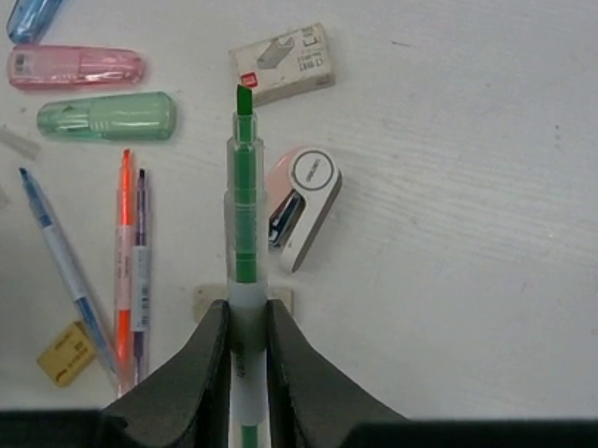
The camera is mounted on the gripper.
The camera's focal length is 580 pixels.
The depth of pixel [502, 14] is 12.7 inches.
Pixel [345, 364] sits 12.3 inches from the camera.
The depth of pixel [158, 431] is 2.8 inches.
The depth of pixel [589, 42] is 12.4 inches.
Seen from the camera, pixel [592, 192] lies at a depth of 12.1 inches.
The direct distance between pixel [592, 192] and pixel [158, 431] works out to 11.5 inches.
